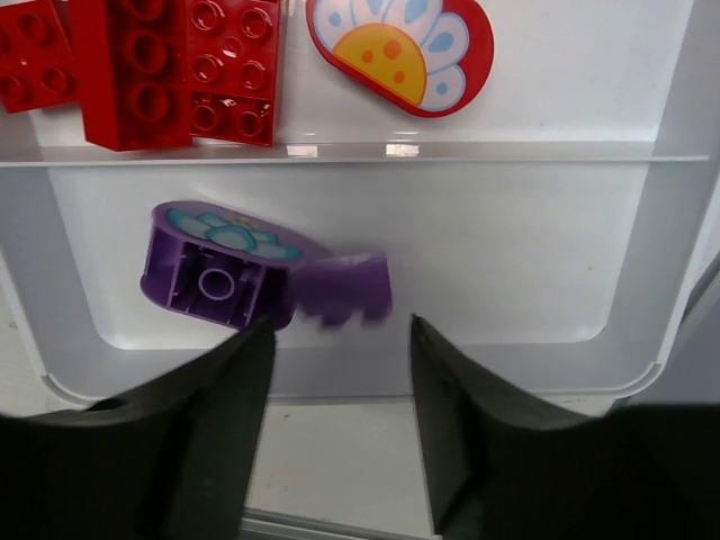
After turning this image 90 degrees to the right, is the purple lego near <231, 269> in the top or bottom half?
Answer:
Top.
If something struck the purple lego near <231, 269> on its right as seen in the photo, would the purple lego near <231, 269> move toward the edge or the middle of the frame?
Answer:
The edge.
